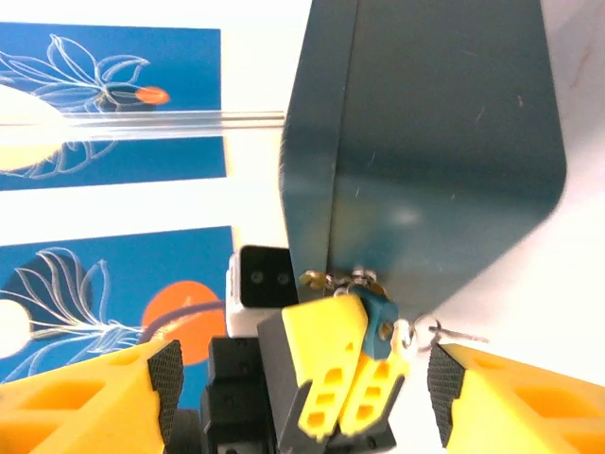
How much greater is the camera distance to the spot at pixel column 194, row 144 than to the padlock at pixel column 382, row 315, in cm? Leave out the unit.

67.0

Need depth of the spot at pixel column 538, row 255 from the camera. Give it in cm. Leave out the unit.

18.5

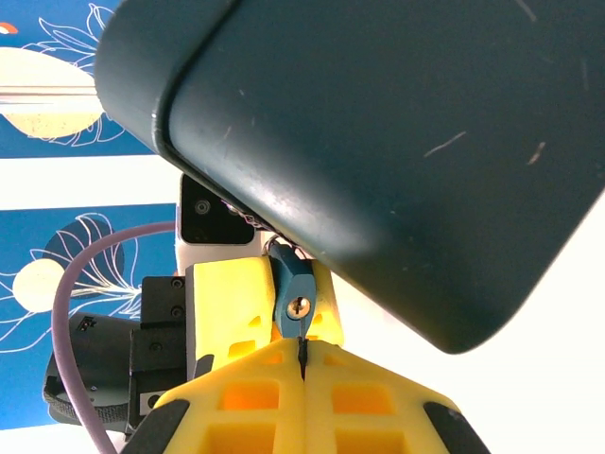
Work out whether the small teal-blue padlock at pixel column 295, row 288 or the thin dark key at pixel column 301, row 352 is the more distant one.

small teal-blue padlock

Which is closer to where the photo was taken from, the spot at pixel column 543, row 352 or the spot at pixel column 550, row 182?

spot at pixel column 550, row 182

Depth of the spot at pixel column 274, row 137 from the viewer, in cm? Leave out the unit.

5.5

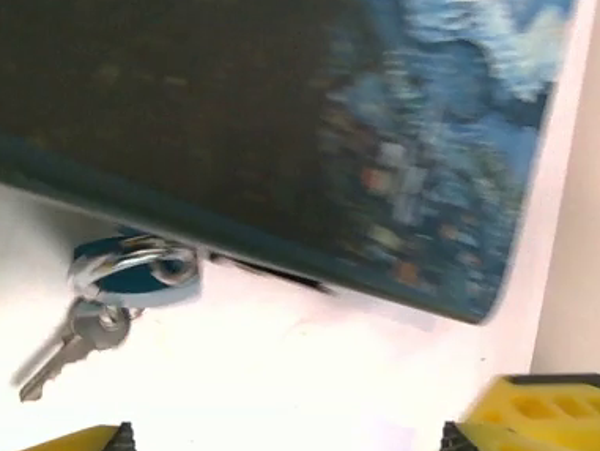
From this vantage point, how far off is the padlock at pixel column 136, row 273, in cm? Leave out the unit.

13.9

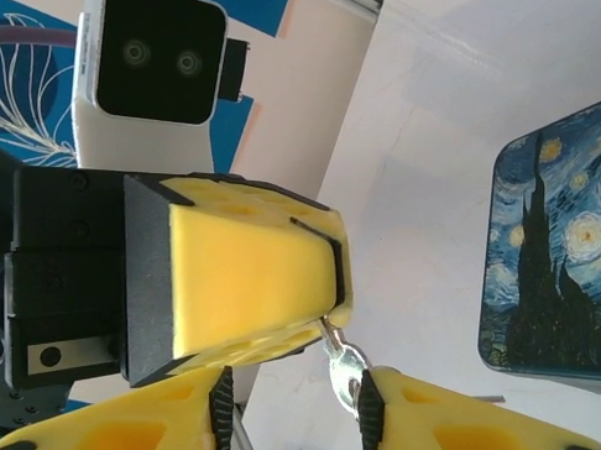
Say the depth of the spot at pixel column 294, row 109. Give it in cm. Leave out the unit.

80.9

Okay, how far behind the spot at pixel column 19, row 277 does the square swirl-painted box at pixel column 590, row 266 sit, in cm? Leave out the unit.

7.4

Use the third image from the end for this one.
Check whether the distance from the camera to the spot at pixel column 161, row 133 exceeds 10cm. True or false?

false

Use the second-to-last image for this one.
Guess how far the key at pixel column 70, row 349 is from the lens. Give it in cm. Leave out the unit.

14.0

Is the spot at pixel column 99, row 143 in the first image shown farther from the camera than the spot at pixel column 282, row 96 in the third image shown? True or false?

true

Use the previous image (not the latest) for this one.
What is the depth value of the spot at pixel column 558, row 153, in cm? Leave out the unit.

54.3

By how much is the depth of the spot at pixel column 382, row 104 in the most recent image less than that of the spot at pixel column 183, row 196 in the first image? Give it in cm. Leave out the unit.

14.6

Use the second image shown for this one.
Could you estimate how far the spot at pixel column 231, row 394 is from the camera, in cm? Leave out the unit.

7.1

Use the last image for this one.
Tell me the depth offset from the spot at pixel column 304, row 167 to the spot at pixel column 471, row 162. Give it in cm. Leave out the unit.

-39.1

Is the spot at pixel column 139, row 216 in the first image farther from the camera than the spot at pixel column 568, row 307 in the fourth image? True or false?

true

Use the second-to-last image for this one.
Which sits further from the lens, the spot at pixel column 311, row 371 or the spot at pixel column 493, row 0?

spot at pixel column 311, row 371

